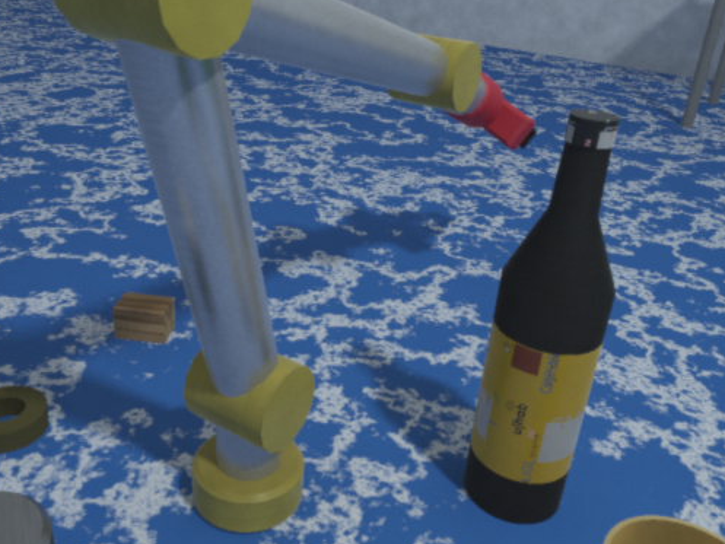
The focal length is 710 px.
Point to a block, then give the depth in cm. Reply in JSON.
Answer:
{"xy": [143, 317], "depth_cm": 70.4}

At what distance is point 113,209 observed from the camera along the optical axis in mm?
1018

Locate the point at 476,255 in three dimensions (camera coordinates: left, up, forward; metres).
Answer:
(-0.155, 0.023, 0.977)

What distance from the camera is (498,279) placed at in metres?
0.917

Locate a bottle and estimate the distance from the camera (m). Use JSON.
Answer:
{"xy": [546, 339], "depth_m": 0.474}

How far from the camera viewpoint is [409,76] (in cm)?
56.1

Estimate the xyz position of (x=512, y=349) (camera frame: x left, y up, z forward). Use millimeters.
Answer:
(-102, -52, 491)

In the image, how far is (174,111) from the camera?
1.104 feet

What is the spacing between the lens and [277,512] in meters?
0.510

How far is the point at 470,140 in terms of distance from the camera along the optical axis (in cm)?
150.5

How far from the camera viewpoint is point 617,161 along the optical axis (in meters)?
1.452

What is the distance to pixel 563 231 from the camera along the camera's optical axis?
461 millimetres

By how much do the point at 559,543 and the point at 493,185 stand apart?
80.3 cm

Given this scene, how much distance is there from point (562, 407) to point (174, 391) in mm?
344
